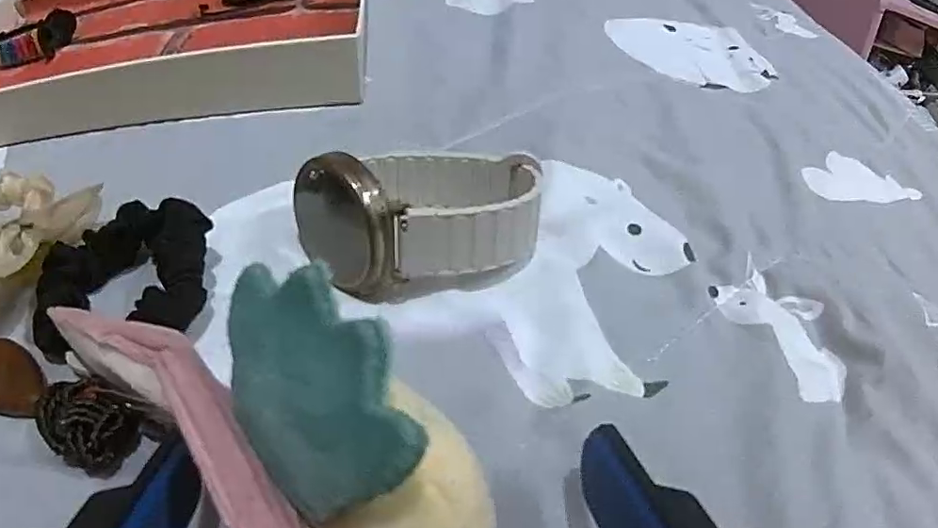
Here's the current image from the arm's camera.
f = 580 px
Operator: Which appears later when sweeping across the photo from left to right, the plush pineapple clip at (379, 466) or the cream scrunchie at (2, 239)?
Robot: the plush pineapple clip
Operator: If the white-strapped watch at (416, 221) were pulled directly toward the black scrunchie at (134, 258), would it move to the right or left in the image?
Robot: left
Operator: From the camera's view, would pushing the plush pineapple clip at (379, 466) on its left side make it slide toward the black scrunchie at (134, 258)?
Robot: no
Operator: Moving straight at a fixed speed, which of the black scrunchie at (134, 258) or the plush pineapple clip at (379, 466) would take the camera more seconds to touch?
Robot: the black scrunchie
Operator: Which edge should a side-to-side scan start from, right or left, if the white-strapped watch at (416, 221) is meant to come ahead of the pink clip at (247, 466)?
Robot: right
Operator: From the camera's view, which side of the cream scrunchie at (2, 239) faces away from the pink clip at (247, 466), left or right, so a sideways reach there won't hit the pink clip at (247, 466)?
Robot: left
